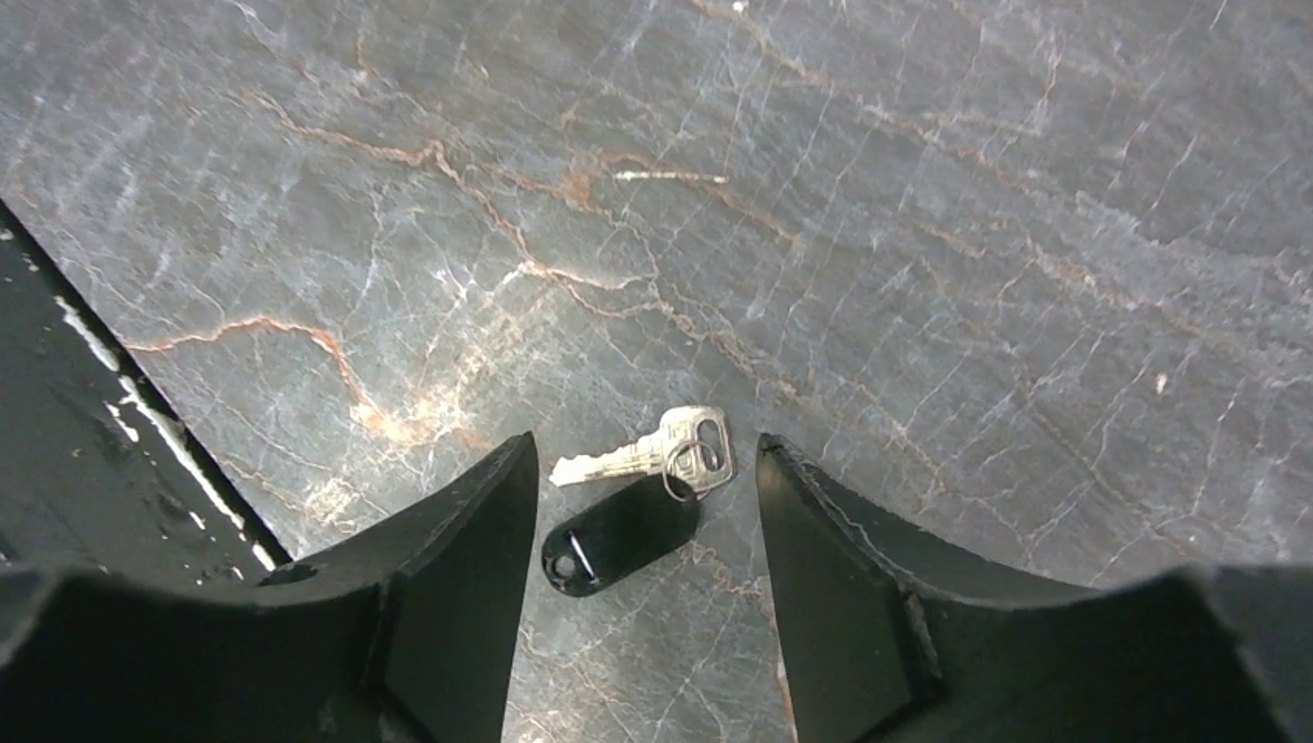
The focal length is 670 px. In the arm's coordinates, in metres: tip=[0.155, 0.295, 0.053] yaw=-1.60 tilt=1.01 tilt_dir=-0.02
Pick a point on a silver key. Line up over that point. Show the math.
Silver key: pixel (668, 449)
Where the gripper would land: (651, 450)
Offset right in the image ≈ 0.005 m
Offset up in the image ≈ 0.000 m
Image right, in the arm's axes = (cos(yaw), sin(yaw)) = (cos(-1.60), sin(-1.60)) = (-0.029, -1.000)
Image up, in the arm's axes = (-sin(yaw), cos(yaw)) = (1.000, -0.029)
Move = offset right × image right + offset up × image up = 0.005 × (-0.029, -1.000) + 0.000 × (1.000, -0.029) = (0.000, -0.005) m
New position = tip + move = (0.155, 0.295) + (0.000, -0.005) = (0.155, 0.290) m
Distance to move = √(0.000² + (-0.005)²) = 0.005 m
Lined up to begin with (within 0.02 m)? 0.005 < 0.02, so yes
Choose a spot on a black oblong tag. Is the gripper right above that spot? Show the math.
Black oblong tag: pixel (635, 527)
Where the gripper would land: (651, 450)
Offset right in the image ≈ -0.004 m
Offset up in the image ≈ -0.021 m
Image right, in the arm's axes = (cos(yaw), sin(yaw)) = (cos(-1.60), sin(-1.60)) = (-0.029, -1.000)
Image up, in the arm's axes = (-sin(yaw), cos(yaw)) = (1.000, -0.029)
Move = offset right × image right + offset up × image up = -0.004 × (-0.029, -1.000) + (-0.021) × (1.000, -0.029) = (-0.021, 0.005) m
New position = tip + move = (0.155, 0.295) + (-0.021, 0.005) = (0.134, 0.300) m
Distance to move = √((-0.021)² + 0.005²) = 0.022 m
Lined up (within 0.02 m)? 0.022 ≥ 0.02, so no
